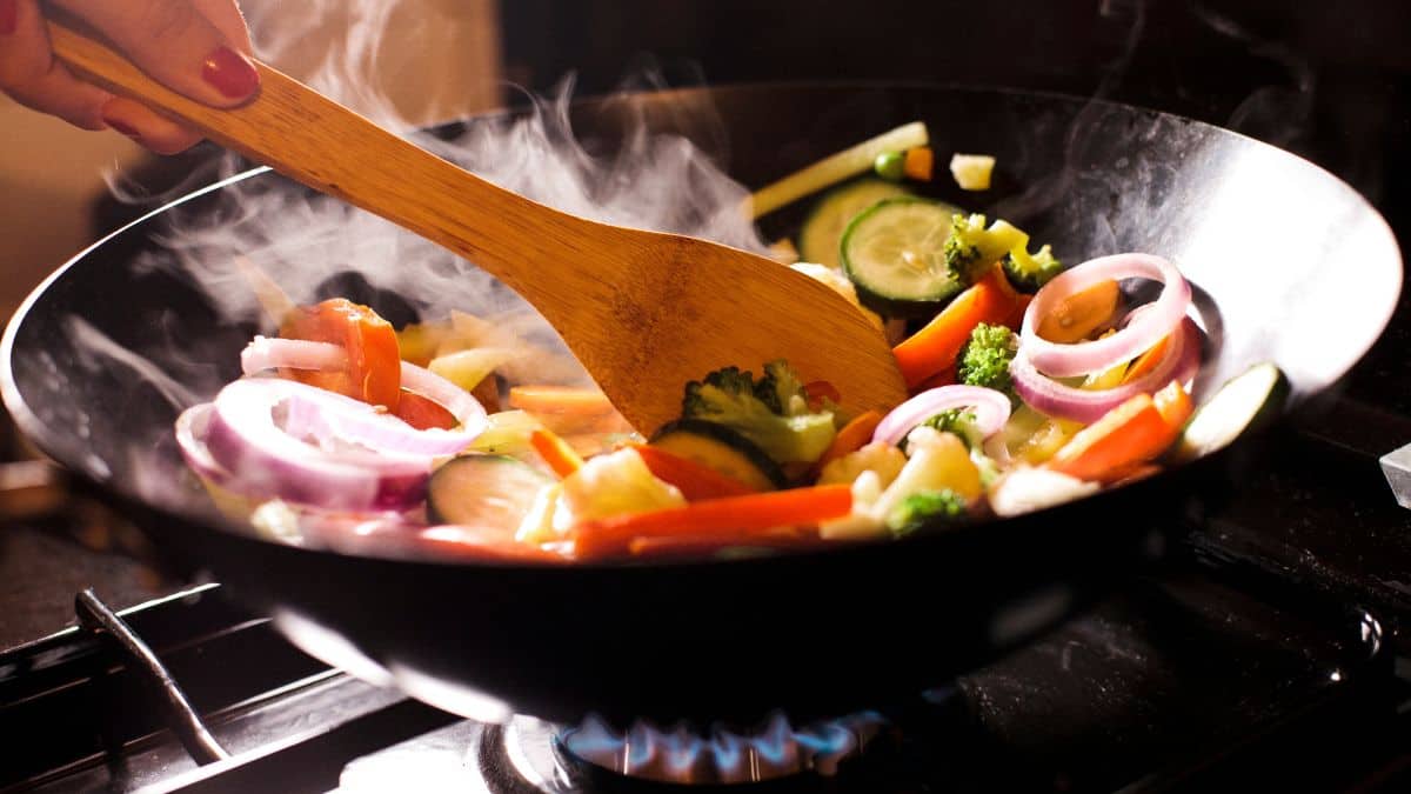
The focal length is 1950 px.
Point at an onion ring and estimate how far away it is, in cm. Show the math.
Location: (1107, 398)
Opposite edges: (1024, 401), (1199, 358)
Apparent span = √((1199 − 1024)² + (401 − 358)²) = 180 px
True span ≈ 4.1 cm
Depth = focal length × true span / apparent span = 1950 × 4.1 / 180 = 44.4 cm
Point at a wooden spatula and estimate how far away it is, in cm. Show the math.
Location: (543, 248)
Opposite edges: (49, 29), (903, 398)
Apparent span = √((903 − 49)² + (398 − 29)²) = 930 px
True span ≈ 21.4 cm
Depth = focal length × true span / apparent span = 1950 × 21.4 / 930 = 44.9 cm
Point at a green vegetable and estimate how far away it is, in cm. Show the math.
Location: (835, 168)
Opposite edges: (749, 208), (924, 127)
Apparent span = √((924 − 749)² + (208 − 127)²) = 193 px
True span ≈ 5.2 cm
Depth = focal length × true span / apparent span = 1950 × 5.2 / 193 = 52.5 cm
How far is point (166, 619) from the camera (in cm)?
44.4
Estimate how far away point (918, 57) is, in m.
0.631
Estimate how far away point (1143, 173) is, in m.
0.485
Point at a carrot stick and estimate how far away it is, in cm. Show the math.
Location: (713, 519)
Opposite edges: (574, 539), (851, 496)
Apparent span = √((851 − 574)² + (539 − 496)²) = 280 px
True span ≈ 5.2 cm
Depth = focal length × true span / apparent span = 1950 × 5.2 / 280 = 36.2 cm
